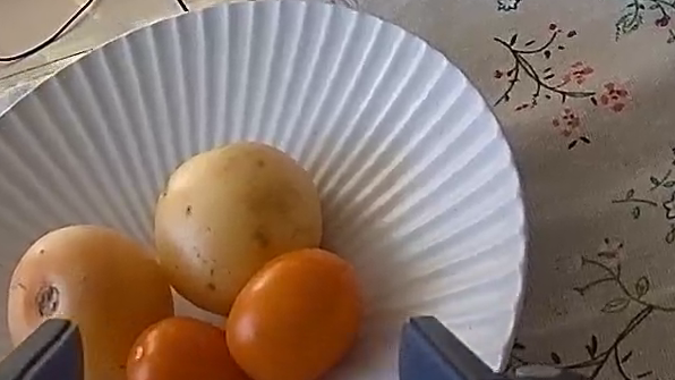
Of the yellow fruit seen at 86,273 and the orange fruit seen at 293,320, how many sit further left in the photo than the orange fruit seen at 293,320: none or one?
Answer: One.
With the least rotation, the arm should get the yellow fruit seen at 86,273 off the edge of the image. Should the camera yaw left or right?
Answer: Right.
